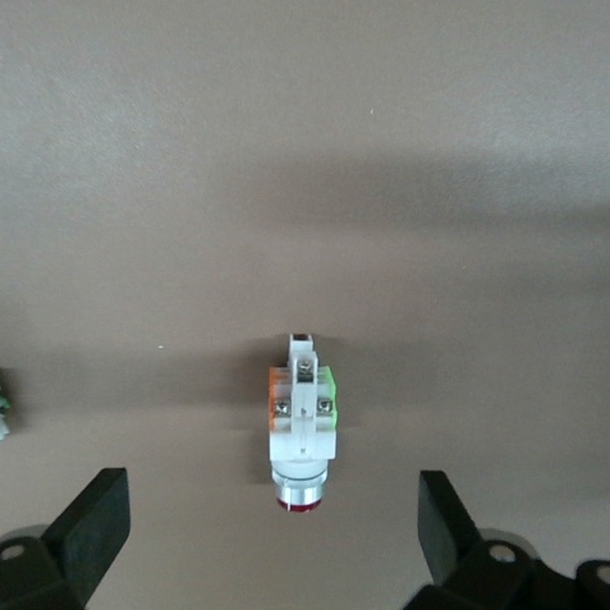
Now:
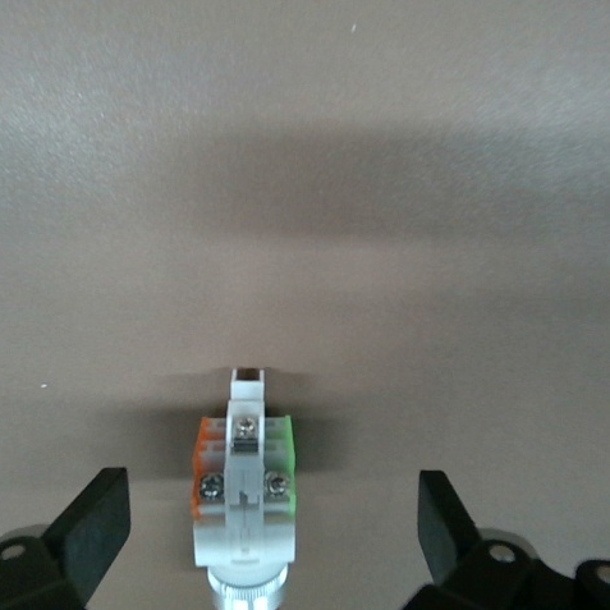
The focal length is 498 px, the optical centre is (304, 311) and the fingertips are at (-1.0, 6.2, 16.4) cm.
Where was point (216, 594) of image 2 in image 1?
[278, 486]
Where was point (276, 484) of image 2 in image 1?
[324, 404]
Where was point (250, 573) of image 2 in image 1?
[304, 469]
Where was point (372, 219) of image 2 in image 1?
[390, 222]
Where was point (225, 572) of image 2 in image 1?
[287, 468]
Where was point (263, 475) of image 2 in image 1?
[316, 397]
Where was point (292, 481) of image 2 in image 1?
[334, 403]
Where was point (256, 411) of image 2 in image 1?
[310, 357]
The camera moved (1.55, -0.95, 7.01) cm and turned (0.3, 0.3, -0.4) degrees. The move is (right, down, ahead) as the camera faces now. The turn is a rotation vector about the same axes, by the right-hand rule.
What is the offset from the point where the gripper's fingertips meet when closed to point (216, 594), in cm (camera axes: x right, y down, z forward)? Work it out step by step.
Match in image 1: (278, 486)
Lens distortion: small
With the camera's turn undone = (278, 486) rotated by (-0.3, -0.3, 0.4) degrees = (274, 489)
Disparity in y = 489 − 594 = -105 px
Pixels from centre = 489 − 311 = 178 px
Depth = (focal length × move down − pixels from centre × move ahead) ÷ disparity = (498 × (-0.95) − 178 × 7.01) ÷ (-105) = (-473.1 − 1247.78) ÷ (-105) = -1720.88 ÷ (-105) = 16.4 cm
Right of the camera = (x − centre x) × depth ÷ focal length = (216 − 304) × 16.4 ÷ 498 = -2.9 cm
Down from the camera = (y − centre y) × depth ÷ focal length = (594 − 311) × 16.4 ÷ 498 = 9.3 cm
Offset = (right, down, depth) − fingertips = (-2.9, 9.3, 16.4) − (-1.0, 6.2, 16.4) = (-1.9, 3.1, 0.0) cm
Would the fingertips close on that exact spot? no
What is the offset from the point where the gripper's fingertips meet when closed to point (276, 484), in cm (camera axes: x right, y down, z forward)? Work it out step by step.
Match in image 1: (324, 404)
Lens distortion: small
With the camera's turn undone = (324, 404) rotated by (-0.3, -0.3, 0.4) degrees = (321, 407)
Disparity in y = 407 − 484 = -77 px
Pixels from centre = 407 − 311 = 96 px
Depth = (focal length × move down − pixels from centre × move ahead) ÷ disparity = (498 × (-0.95) − 96 × 7.01) ÷ (-77) = (-473.1 − 672.96) ÷ (-77) = -1146.06 ÷ (-77) = 14.9 cm
Right of the camera = (x − centre x) × depth ÷ focal length = (276 − 304) × 14.9 ÷ 498 = -0.8 cm
Down from the camera = (y − centre y) × depth ÷ focal length = (484 − 311) × 14.9 ÷ 498 = 5.2 cm
Offset = (right, down, depth) − fingertips = (-0.8, 5.2, 14.9) − (-1.0, 6.2, 16.4) = (0.2, -1.0, -1.5) cm
Would the fingertips close on that exact spot? maybe
